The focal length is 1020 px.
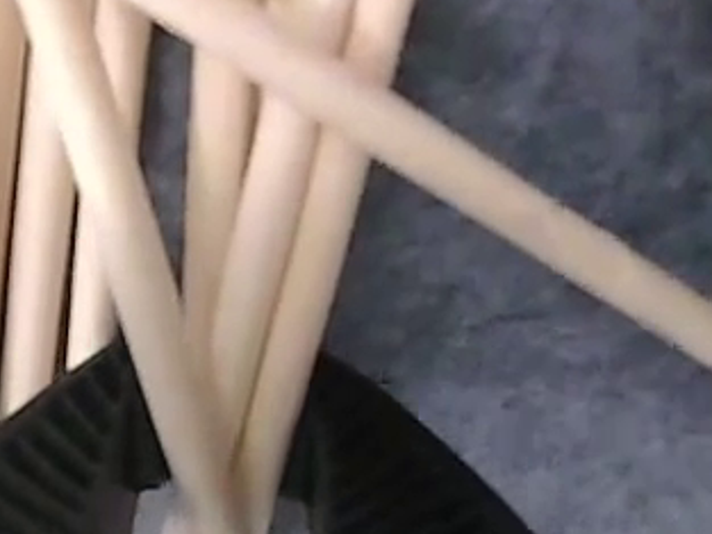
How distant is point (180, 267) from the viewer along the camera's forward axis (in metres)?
0.112

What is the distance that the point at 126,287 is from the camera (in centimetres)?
10.2

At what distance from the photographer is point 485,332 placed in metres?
0.121

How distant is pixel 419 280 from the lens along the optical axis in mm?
117

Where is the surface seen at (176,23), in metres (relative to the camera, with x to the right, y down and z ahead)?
(-0.016, -0.022, 0.091)

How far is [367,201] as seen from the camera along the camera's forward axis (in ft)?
0.365

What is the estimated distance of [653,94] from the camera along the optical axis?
10.7 centimetres

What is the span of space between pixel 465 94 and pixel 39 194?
4.5 centimetres

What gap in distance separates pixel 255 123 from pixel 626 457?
0.210ft

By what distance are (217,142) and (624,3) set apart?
4.3 centimetres

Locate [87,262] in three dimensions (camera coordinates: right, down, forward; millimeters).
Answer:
(-29, 0, 109)

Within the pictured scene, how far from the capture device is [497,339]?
121 millimetres

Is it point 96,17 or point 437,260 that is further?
point 437,260

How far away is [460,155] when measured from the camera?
0.097m

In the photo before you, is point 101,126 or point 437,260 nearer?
point 101,126

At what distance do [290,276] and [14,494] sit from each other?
0.034 meters

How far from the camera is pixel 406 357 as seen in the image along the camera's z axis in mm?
122

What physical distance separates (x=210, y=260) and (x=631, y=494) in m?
0.063

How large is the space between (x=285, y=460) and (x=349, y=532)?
0.062ft

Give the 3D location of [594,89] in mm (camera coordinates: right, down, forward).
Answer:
(24, -18, 106)
